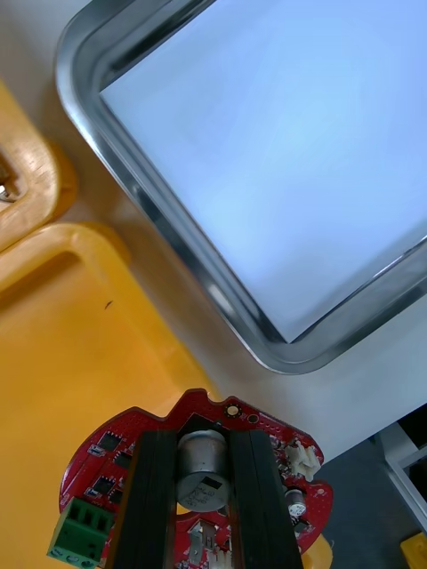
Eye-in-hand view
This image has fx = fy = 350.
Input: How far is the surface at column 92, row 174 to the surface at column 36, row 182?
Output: 69 mm
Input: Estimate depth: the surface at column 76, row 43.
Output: It's about 182 mm away.
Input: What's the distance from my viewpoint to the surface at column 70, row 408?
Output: The camera is 264 mm from the surface at column 70, row 408.
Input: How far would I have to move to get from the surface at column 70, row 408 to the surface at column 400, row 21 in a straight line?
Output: Roughly 351 mm.
